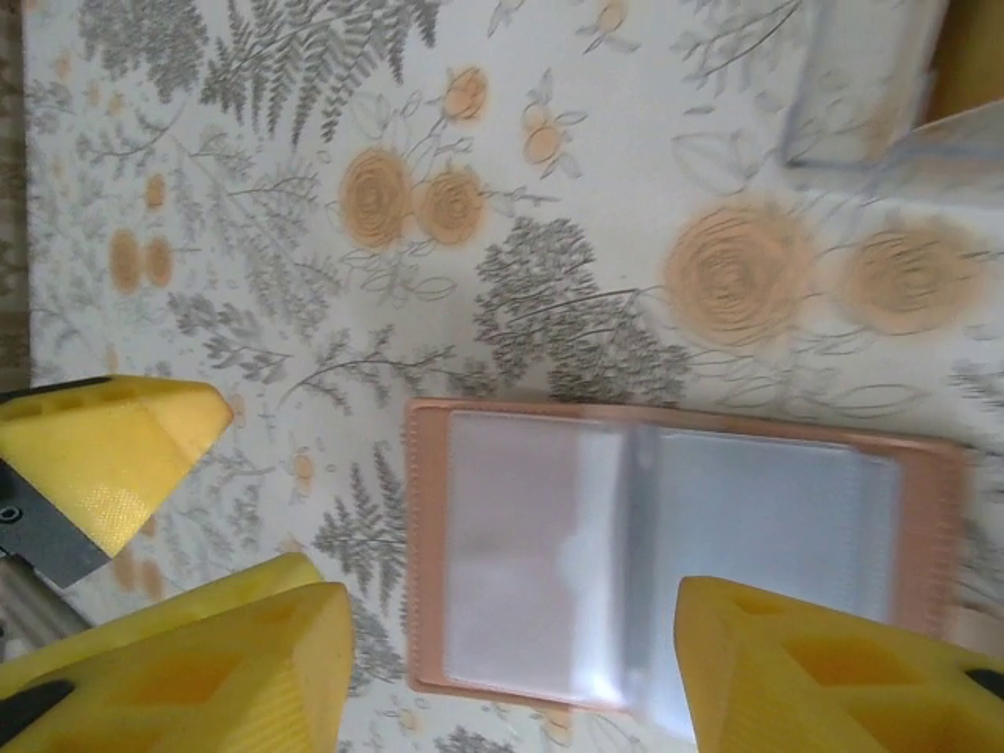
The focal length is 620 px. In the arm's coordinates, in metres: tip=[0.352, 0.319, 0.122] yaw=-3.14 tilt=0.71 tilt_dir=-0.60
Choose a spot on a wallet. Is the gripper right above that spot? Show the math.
Wallet: pixel (559, 518)
Going straight down, the gripper lands at: (721, 475)
Gap right in the image ≈ -0.054 m
Gap up in the image ≈ -0.021 m
Image right, in the arm's axes = (cos(yaw), sin(yaw)) = (cos(-3.14), sin(-3.14)) = (-1.000, -0.002)
Image up, in the arm's axes = (-sin(yaw), cos(yaw)) = (0.002, -1.000)
Move = gap right · image right + gap up · image up = -0.054 · (-1.000, -0.002) + (-0.021) · (0.002, -1.000) = (0.054, 0.021) m
Goal = tip + move = (0.352, 0.319) + (0.054, 0.021) = (0.406, 0.340) m
Distance to move = √(0.054² + 0.021²) = 0.058 m
Lined up (within 0.02 m)? 0.058 ≥ 0.02, so no
